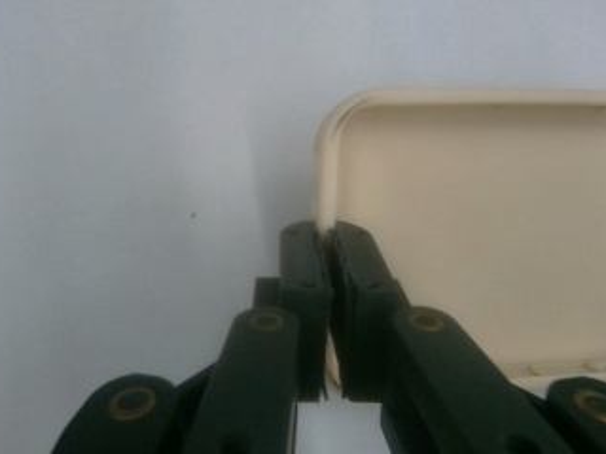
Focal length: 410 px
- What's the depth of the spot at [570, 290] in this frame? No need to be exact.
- From the lens, the spot at [570, 290] is about 13 centimeters away.
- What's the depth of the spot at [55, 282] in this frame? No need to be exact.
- From the lens, the spot at [55, 282] is about 13 centimeters away.
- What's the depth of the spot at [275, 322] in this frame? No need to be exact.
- From the lens, the spot at [275, 322] is about 7 centimeters away.
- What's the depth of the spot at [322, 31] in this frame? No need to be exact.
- From the lens, the spot at [322, 31] is about 15 centimeters away.
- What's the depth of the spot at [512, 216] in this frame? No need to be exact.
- From the lens, the spot at [512, 216] is about 13 centimeters away.
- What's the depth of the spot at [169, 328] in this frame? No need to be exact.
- From the lens, the spot at [169, 328] is about 13 centimeters away.
